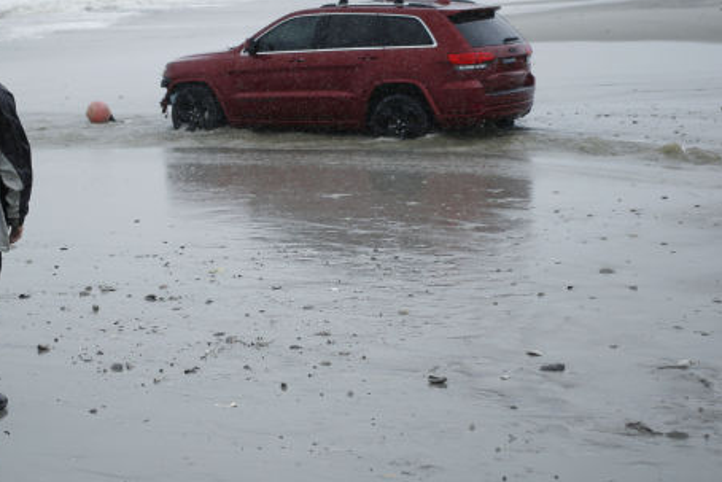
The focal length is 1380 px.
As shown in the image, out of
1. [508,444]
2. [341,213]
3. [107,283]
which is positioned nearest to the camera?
[508,444]

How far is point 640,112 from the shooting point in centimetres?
1773

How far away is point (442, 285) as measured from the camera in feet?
29.7

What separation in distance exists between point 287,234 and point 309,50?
20.6 feet

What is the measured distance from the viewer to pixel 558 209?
11779 millimetres

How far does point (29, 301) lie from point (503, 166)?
668cm

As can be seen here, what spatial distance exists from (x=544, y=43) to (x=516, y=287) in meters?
20.4

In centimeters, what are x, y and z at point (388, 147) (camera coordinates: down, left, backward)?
(-106, -31, -1570)

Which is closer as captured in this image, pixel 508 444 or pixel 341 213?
pixel 508 444

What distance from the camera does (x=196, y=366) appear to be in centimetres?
724

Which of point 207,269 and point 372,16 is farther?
point 372,16

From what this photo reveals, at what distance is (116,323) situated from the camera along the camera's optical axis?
26.6ft

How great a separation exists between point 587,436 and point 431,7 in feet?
34.5

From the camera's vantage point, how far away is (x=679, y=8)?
40.1 meters

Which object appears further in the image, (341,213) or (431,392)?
(341,213)

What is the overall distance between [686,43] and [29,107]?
14.0 meters

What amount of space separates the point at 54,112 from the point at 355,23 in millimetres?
4847

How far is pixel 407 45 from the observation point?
52.8 feet

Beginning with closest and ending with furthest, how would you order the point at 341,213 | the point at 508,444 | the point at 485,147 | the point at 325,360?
the point at 508,444 < the point at 325,360 < the point at 341,213 < the point at 485,147

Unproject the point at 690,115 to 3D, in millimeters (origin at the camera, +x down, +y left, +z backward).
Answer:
(-1531, -4002, -17289)

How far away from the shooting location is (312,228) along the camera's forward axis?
1102 cm

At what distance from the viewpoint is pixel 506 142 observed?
15.7 metres

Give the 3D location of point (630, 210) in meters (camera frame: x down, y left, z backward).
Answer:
(-0.25, -2.21, -11.66)
